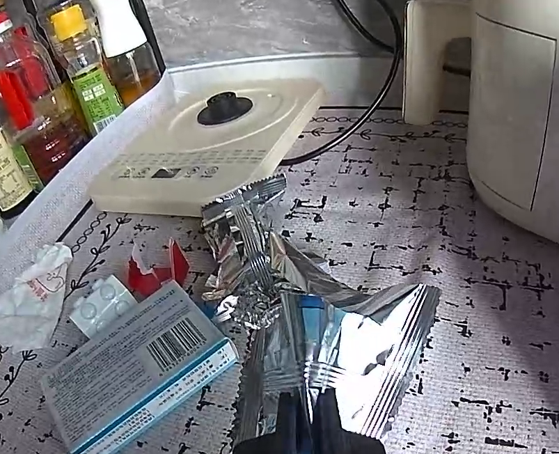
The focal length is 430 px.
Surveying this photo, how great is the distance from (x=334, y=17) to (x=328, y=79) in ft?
0.234

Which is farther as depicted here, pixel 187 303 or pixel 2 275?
pixel 2 275

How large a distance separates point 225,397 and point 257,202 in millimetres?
127

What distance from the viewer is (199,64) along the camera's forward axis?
509mm

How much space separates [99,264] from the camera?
1.062 feet

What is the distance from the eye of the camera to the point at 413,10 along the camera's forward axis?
280mm

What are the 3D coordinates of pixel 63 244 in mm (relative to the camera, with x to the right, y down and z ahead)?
(-201, 10, 362)

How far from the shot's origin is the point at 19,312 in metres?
0.283

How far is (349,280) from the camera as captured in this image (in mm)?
255

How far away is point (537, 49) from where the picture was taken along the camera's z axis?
0.176 metres

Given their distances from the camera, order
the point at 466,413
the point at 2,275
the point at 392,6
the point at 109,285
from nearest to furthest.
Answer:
the point at 466,413
the point at 109,285
the point at 2,275
the point at 392,6

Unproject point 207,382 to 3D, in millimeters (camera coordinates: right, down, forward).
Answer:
(-40, 83, 219)

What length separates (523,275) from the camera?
0.751 feet

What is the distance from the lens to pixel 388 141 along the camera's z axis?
375mm

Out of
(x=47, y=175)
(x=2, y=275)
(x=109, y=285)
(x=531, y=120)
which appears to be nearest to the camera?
(x=531, y=120)

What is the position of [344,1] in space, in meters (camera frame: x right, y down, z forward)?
(0.061, -0.232, 0.389)

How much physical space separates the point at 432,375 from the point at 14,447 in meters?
0.253

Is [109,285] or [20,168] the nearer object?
[109,285]

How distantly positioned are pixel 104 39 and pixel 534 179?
1.470 feet

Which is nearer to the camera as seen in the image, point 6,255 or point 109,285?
point 109,285

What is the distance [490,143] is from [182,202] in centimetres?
21.8

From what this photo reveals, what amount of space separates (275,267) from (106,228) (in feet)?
0.677

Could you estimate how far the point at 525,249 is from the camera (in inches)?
9.61
